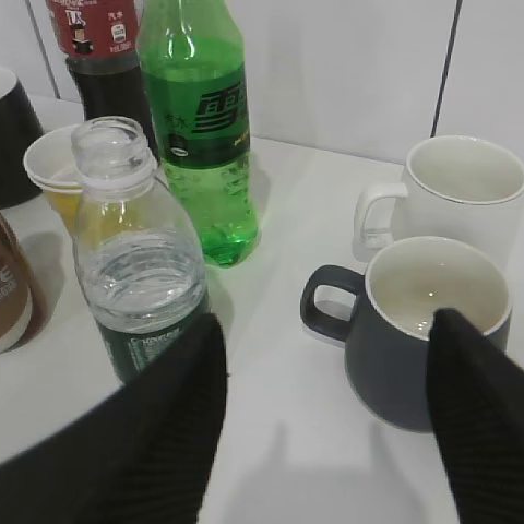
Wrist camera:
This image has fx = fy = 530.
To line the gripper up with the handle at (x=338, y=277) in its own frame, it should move 0.01m to the right and 0.07m down.
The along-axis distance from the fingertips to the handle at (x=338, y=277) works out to 0.17m.
